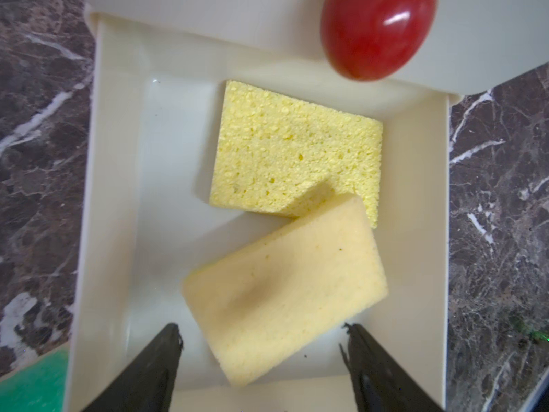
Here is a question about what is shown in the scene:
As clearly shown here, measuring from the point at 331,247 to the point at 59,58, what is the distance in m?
0.21

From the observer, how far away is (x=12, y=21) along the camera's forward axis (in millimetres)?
137

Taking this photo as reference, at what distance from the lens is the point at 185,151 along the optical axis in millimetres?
158

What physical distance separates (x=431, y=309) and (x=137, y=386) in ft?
0.51

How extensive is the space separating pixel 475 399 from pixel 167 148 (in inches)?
12.88

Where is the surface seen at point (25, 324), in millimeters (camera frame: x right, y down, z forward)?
(-147, 65, 128)

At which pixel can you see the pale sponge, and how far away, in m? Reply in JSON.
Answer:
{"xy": [283, 282], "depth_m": 0.129}

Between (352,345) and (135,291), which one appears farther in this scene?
(135,291)

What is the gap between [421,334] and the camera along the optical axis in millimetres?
147

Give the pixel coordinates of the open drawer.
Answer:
(112, 179)

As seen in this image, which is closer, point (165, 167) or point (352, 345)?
point (352, 345)

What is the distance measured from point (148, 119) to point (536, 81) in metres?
0.40

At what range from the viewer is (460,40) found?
0.316 feet

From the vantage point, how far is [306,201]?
15.6 cm

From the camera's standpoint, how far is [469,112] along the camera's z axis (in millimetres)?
238

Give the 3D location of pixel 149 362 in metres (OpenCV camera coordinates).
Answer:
(-0.039, 0.046, 0.070)

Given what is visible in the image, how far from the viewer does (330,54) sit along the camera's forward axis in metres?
0.08

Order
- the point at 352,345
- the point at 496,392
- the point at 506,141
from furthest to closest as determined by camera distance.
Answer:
the point at 506,141 > the point at 496,392 > the point at 352,345

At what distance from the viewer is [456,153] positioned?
0.752 feet
